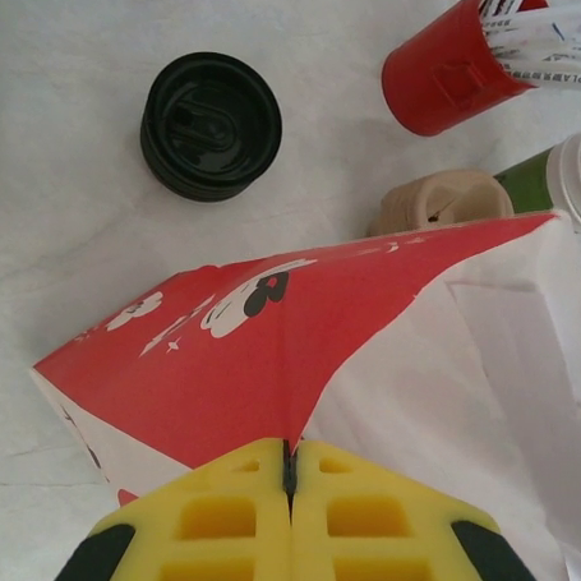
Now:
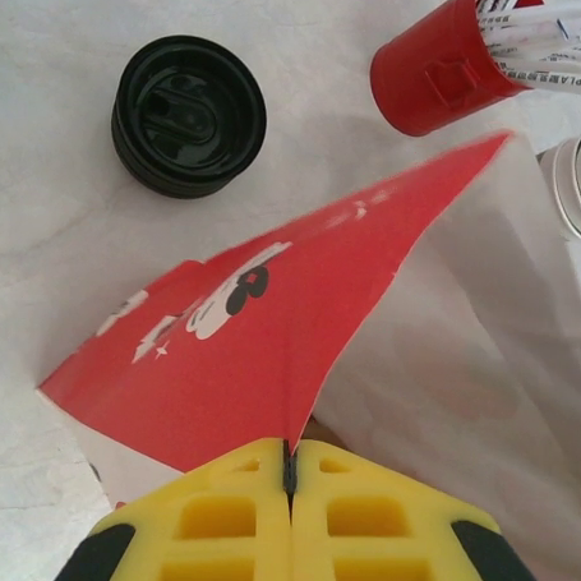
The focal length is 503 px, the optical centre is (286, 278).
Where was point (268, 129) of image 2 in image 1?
[284, 135]
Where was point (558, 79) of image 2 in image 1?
[561, 77]
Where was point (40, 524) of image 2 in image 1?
[84, 500]
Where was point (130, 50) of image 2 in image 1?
[156, 67]
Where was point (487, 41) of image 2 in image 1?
[490, 44]
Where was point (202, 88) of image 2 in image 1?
[222, 99]
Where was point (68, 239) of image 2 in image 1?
[103, 241]
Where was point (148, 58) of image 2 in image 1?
[173, 74]
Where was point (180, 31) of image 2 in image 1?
[201, 47]
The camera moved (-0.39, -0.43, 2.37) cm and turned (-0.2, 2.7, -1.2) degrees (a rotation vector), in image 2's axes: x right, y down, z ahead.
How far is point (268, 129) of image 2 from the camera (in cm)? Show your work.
In image 1: (284, 135)
Lens distortion: small
Without the rotation = (284, 135) rotated by (0.2, -2.7, 1.2) degrees = (263, 133)
Disparity in x = 263 - 268 = -5 px, too small to triangulate
Depth ≈ 39.0 cm
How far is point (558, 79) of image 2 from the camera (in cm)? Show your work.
In image 1: (561, 77)
Lens distortion: small
Without the rotation = (561, 77) rotated by (0.2, -2.7, 1.2) degrees = (535, 85)
Disparity in x = 535 - 558 = -23 px
Pixels from centre = 535 - 286 = 249 px
Depth = (focal length × move right - pixels from centre × move ahead) / disparity = (503 × (-0.39) - 249 × 2.37) / (-23) = (-196.17 - 590.13) / (-23) = -786.3 / (-23) = 34.2 cm
